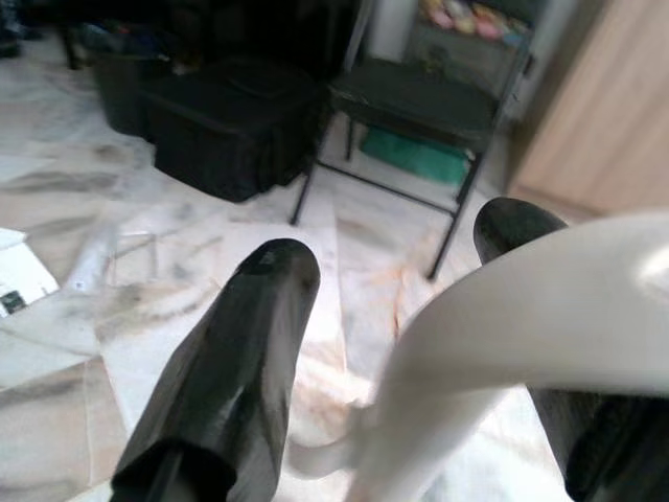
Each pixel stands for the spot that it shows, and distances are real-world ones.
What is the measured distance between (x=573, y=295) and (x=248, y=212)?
3.745 feet

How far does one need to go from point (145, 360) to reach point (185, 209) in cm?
45.3

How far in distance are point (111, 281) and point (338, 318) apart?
52.4 centimetres

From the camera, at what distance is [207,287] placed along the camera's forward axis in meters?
0.974

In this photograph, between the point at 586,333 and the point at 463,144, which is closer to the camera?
the point at 586,333

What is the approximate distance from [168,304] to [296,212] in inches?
16.59

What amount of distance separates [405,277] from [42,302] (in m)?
0.855

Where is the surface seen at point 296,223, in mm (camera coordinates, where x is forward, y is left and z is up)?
(1184, 115, 63)

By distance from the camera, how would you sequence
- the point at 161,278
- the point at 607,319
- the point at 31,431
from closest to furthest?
the point at 607,319, the point at 31,431, the point at 161,278

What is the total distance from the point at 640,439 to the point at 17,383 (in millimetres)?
969

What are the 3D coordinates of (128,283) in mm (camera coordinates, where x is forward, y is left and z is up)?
(942, 470, -85)

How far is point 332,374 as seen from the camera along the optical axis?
881 mm

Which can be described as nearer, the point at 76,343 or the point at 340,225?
the point at 76,343

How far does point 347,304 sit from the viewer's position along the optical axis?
1065 millimetres

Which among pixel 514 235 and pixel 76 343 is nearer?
pixel 514 235

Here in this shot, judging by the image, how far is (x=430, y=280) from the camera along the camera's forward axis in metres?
1.178

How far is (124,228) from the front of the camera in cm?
105.8

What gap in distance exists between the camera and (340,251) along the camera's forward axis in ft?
3.849

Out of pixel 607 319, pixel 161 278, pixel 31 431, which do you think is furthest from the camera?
pixel 161 278

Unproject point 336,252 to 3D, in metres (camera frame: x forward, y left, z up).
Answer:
(1.160, 0.004, -0.018)

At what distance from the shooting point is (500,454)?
2.710ft

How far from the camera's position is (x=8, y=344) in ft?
2.662

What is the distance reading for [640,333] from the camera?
7.3cm
